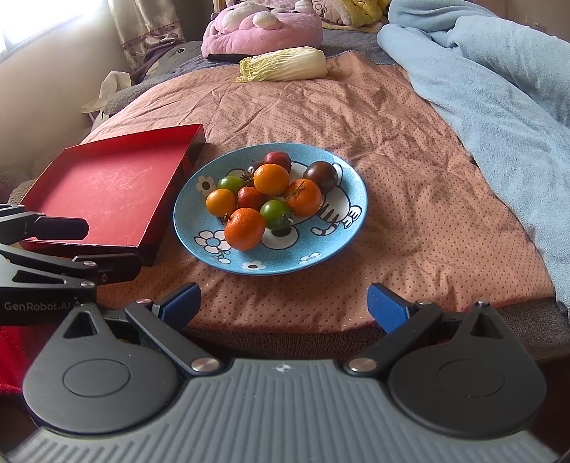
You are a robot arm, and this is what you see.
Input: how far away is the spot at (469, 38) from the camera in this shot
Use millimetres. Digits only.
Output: 336
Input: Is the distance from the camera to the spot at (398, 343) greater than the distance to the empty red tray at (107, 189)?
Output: no
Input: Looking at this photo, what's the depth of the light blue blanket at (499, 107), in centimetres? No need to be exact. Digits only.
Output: 28
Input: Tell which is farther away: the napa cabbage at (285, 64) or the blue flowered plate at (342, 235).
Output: napa cabbage
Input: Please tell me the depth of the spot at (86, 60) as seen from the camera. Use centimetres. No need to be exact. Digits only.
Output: 99
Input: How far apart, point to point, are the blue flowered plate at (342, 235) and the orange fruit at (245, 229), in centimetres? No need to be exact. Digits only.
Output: 9
